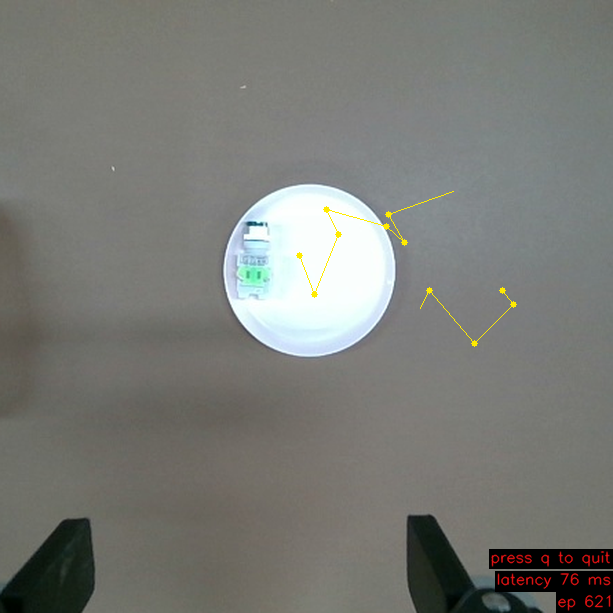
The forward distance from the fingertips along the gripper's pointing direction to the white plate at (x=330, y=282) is 433 millimeters.
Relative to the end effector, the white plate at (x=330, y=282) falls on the right.
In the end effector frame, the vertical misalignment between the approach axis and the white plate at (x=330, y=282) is 65 millimeters up.
